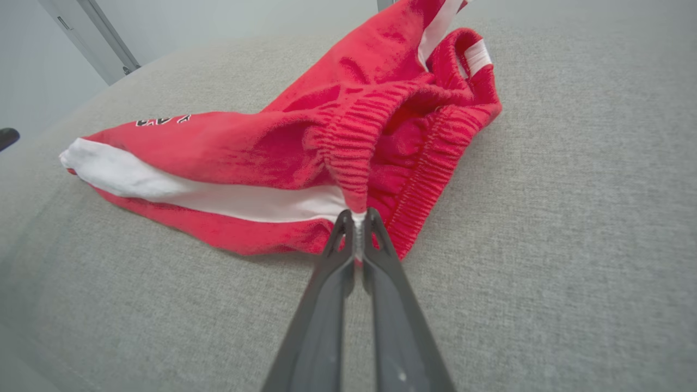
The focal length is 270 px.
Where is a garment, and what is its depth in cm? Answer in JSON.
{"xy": [245, 178], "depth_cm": 12.9}
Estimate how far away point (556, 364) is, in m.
0.10
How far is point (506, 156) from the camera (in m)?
0.15
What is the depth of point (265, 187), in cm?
13.0
